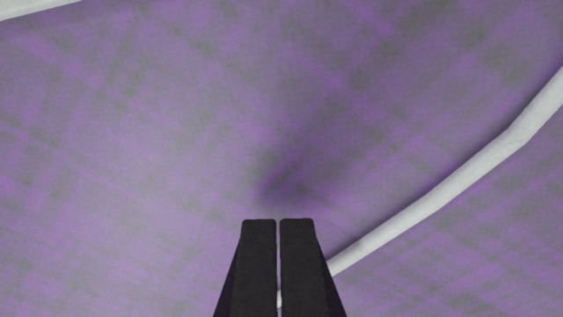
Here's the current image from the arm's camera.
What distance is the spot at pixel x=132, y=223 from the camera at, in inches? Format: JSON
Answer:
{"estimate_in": 4.3}
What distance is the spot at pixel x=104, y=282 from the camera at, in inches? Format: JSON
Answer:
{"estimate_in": 5.1}
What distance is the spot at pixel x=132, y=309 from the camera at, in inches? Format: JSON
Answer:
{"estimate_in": 5.5}
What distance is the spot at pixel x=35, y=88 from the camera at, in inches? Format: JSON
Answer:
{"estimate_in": 3.3}
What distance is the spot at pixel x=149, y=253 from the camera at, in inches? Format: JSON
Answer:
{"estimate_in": 4.6}
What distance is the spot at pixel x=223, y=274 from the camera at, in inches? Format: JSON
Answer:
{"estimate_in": 4.8}
